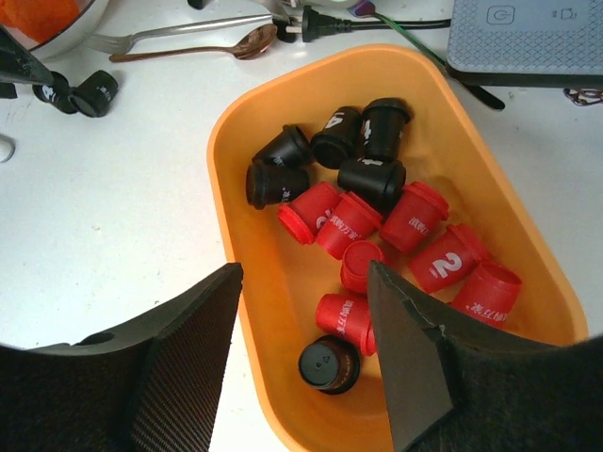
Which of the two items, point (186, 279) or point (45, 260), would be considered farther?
point (45, 260)

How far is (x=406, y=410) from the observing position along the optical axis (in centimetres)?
9.4

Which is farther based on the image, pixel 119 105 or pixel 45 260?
pixel 119 105

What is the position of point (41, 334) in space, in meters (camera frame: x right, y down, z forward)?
(-0.226, 0.092, 0.316)

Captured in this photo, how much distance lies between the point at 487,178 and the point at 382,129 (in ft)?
0.29

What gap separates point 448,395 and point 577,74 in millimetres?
252

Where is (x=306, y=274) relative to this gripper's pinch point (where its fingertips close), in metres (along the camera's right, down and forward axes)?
(0.007, 0.016, 0.124)

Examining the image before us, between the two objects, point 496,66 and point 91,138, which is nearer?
point 496,66

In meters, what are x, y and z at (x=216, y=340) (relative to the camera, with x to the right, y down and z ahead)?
(-0.027, 0.034, 0.113)

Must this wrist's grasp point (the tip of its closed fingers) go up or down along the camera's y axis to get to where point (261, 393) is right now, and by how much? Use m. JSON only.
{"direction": "down", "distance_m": 0.068}

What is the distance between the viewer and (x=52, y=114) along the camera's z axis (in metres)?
0.41

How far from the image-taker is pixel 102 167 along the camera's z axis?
366 millimetres

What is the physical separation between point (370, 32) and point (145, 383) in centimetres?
35.7

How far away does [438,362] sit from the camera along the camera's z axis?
0.07 m

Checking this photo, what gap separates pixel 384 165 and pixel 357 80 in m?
0.07

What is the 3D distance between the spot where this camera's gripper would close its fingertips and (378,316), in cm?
4.0

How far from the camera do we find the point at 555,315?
0.18 m

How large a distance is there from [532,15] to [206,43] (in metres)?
0.30

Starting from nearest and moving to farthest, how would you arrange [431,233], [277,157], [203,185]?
[431,233] < [277,157] < [203,185]

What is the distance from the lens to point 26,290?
336mm

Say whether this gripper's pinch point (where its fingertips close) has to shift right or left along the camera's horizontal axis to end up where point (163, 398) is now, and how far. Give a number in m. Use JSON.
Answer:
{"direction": "left", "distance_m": 0.022}

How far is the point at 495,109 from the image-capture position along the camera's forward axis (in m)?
0.28

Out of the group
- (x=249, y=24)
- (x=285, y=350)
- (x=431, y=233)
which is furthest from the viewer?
(x=249, y=24)

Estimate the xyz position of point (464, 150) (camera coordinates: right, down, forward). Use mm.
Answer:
(97, -47, 224)

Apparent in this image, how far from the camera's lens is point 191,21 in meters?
0.41

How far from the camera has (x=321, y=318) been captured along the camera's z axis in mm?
237

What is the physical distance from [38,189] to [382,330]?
401mm
